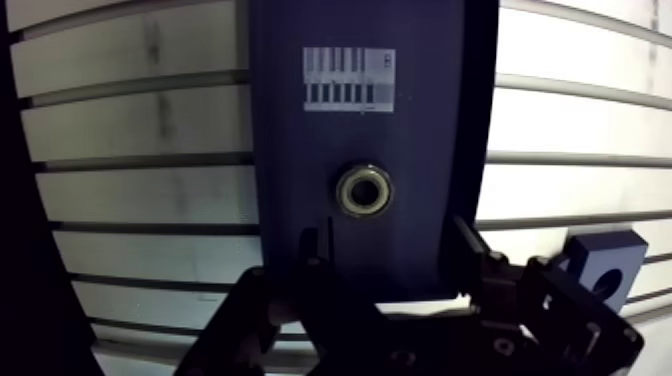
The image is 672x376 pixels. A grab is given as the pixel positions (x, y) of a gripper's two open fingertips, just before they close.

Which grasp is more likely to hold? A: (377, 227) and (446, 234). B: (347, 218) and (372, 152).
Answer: B

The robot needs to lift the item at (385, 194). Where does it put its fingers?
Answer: [[318, 197], [409, 175]]

